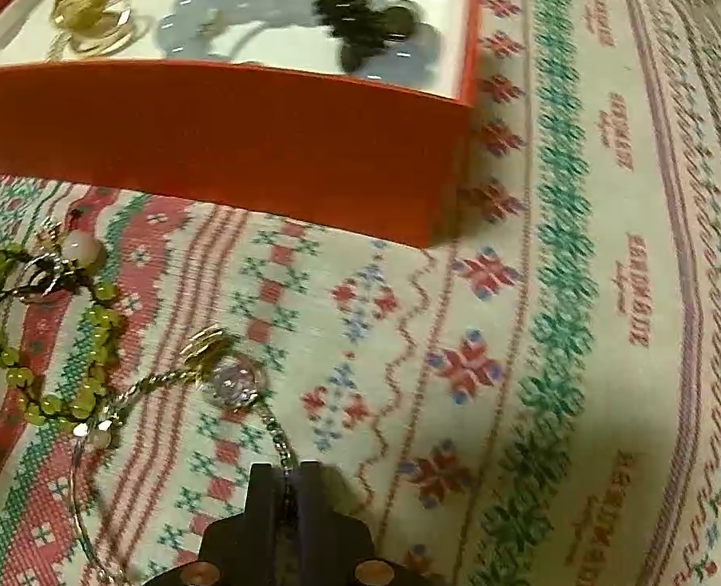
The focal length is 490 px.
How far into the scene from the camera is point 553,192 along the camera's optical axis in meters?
0.15

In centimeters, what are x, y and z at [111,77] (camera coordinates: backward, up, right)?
(-9.9, 5.3, -5.7)

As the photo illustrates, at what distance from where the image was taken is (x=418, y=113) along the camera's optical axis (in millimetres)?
96

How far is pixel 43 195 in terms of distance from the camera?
0.14m

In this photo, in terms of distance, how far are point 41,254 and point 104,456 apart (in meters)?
0.07

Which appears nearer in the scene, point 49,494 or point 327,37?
point 49,494

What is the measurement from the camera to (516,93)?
17.1 cm

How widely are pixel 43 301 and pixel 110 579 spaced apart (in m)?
0.09

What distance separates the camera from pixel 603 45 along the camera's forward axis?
0.595 feet

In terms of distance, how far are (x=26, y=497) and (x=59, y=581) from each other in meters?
0.03

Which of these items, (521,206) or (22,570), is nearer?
(22,570)

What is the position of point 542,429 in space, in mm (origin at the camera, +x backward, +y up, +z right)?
(-117, -33, 48)

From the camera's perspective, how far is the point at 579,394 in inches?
4.74

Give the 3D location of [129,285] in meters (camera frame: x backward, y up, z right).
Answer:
(-0.132, 0.003, -0.066)

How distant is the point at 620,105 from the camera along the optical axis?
16.9 cm

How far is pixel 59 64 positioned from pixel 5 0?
9.8cm

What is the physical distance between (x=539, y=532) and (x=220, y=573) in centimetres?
8.0

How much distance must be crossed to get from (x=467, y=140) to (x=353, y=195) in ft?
0.19

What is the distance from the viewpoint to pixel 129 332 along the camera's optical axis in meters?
0.13

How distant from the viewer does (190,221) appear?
0.459 feet

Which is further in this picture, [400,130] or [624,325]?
[624,325]
